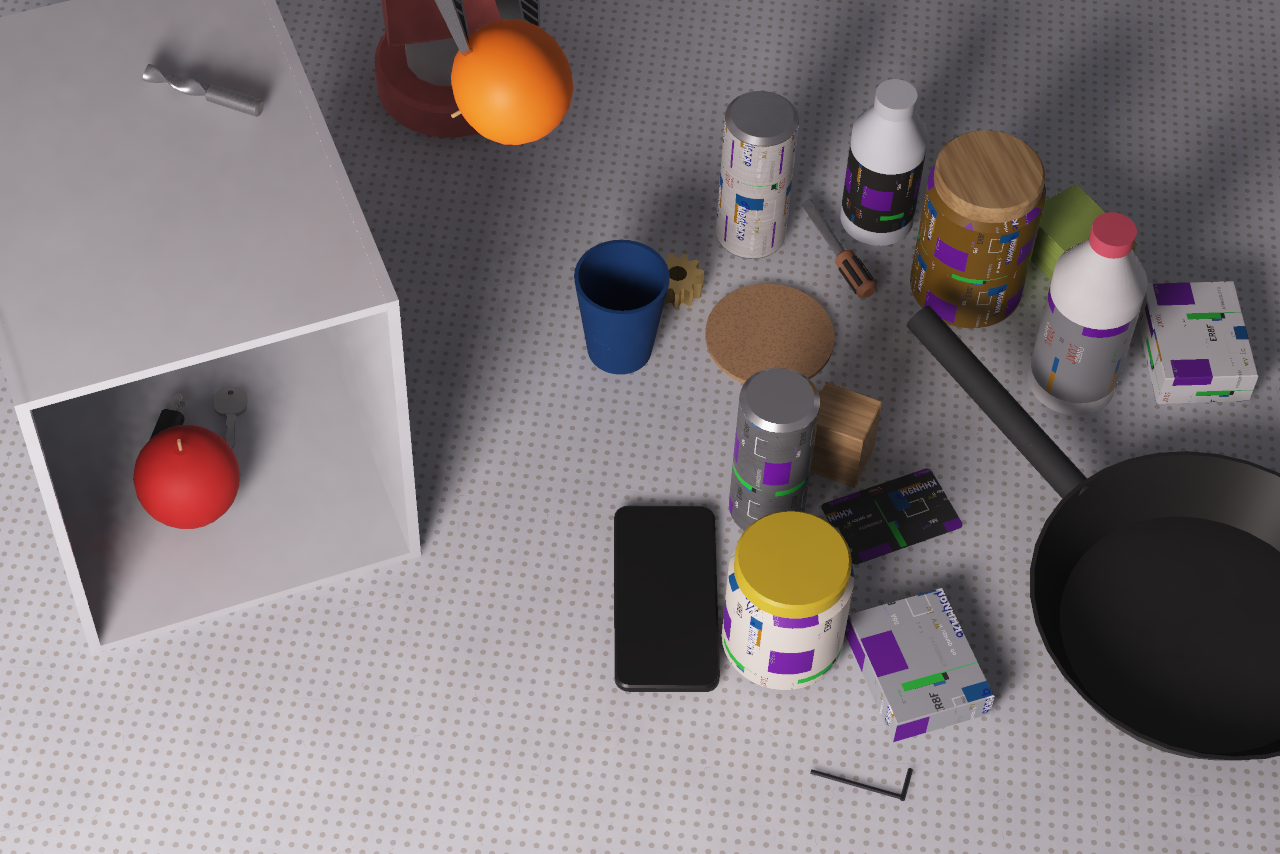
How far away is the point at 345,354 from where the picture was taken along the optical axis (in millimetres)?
1702

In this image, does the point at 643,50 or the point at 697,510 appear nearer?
the point at 697,510

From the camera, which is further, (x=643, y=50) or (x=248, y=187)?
(x=643, y=50)

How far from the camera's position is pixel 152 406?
1.737m

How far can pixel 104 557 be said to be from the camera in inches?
65.46

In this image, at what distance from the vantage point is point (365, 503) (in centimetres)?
169.4

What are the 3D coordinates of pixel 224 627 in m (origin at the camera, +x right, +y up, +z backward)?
(-0.279, -0.135, -1.642)

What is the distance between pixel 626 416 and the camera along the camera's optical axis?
5.748ft

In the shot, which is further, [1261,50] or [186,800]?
[1261,50]

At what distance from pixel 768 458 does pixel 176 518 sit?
399 millimetres

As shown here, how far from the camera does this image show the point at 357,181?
1875 mm

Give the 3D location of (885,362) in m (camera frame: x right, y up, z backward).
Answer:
(0.179, 0.047, -1.786)

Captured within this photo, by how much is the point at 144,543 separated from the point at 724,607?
1.314 feet

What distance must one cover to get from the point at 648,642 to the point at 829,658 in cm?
12.2

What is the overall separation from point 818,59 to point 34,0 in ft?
2.085

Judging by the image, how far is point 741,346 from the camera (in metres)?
1.786

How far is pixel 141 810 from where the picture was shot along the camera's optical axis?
1562mm

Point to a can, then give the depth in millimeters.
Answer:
[756, 174], 1757 millimeters
